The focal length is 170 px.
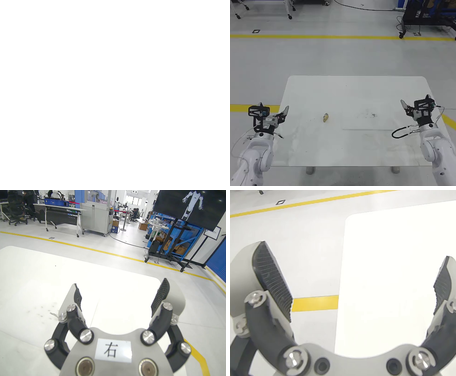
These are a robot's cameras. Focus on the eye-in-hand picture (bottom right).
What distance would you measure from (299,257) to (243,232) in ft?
3.451

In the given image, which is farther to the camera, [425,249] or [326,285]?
[326,285]

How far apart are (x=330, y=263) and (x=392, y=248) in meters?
1.120

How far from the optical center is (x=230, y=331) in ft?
4.366

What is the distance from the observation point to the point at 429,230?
38.0 cm

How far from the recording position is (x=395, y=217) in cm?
43.2

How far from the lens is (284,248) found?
174.7 centimetres

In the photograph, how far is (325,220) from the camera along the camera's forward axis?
6.136 ft

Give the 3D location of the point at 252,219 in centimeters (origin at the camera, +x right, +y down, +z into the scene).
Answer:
(-122.8, -84.4, 227.4)

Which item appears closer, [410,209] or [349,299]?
[349,299]

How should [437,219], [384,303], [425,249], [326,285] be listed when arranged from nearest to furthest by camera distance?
[384,303], [425,249], [437,219], [326,285]

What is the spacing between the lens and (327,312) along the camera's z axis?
1214mm

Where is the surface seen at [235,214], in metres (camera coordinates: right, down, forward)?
(-1.599, -1.001, 2.494)

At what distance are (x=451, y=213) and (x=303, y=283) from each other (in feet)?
3.933

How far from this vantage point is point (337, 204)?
202.8cm

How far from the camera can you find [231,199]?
2970 mm

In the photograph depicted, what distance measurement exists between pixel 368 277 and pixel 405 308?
0.314ft

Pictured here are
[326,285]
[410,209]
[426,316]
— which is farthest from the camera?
[326,285]

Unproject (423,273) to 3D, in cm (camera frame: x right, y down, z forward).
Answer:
(15.8, -1.6, 32.2)

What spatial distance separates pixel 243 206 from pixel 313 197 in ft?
4.025

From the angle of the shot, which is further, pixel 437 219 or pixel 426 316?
pixel 437 219

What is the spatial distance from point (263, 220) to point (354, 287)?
7.471 feet

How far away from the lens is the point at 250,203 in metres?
2.624
